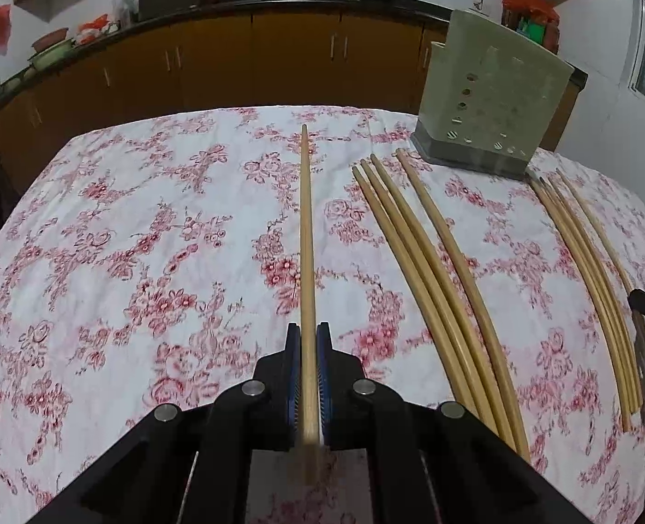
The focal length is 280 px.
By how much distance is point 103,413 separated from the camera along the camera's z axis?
0.305 feet

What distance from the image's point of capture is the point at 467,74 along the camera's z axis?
0.17 m

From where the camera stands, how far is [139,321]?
126 millimetres

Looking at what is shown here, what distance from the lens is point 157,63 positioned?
0.93 meters

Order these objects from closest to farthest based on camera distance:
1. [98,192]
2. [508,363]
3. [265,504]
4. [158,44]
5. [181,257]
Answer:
[265,504] < [508,363] < [181,257] < [98,192] < [158,44]

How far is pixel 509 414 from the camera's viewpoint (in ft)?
0.35

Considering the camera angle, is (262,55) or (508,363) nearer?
(508,363)

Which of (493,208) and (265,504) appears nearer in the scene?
(265,504)

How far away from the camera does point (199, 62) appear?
985 mm

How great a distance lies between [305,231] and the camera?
163 millimetres

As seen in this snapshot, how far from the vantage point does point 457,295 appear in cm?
14.9

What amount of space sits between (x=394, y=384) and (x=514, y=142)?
0.25 m

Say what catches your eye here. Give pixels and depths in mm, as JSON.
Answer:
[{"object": "green perforated utensil holder", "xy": [489, 114], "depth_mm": 194}, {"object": "flowered tablecloth", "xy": [125, 261], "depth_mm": 148}]

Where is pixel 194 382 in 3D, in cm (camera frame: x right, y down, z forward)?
(-5.8, 5.6, 11.3)

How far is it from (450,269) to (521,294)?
57 mm

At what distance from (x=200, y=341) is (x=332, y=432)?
0.289ft

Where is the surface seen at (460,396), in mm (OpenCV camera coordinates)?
(68, 65, 116)

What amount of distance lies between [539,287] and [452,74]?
0.17m
